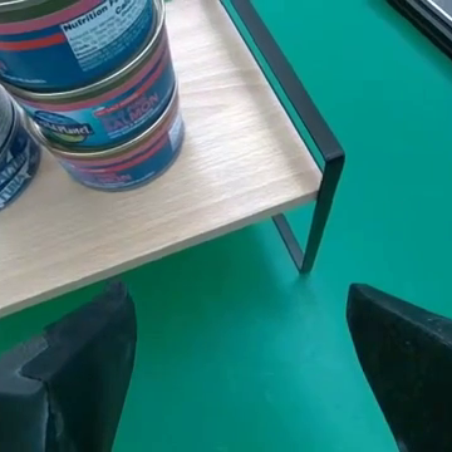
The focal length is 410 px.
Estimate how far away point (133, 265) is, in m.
0.233
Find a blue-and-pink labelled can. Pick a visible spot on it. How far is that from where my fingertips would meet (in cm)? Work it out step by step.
Where the fingertips would meet: at (248, 298), depth ~ 10.9 cm
Blue-and-pink labelled can: at (114, 170), depth ~ 22.3 cm
Forward = object depth - fingertip depth = 22.3 - 10.9 = 11.4 cm
Right of the fingertips ~ -6.2 cm
Down from the fingertips ~ -5.0 cm
Distance = sqrt(forward**2 + right**2 + down**2) = sqrt(11.4**2 + (-6.2)**2 + (-5.0)**2) = 13.9 cm
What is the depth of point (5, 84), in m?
0.177
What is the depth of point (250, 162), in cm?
24.5
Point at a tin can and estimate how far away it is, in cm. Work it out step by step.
Location: (92, 117)
Edge pixels: (40, 128), (170, 59)
Size in the image = sqrt((170 - 40)**2 + (128 - 59)**2) = 147 px
True size ~ 7.2 cm
Depth = focal length * true size / size in the image = 410 * 7.2 / 147 = 20.1 cm
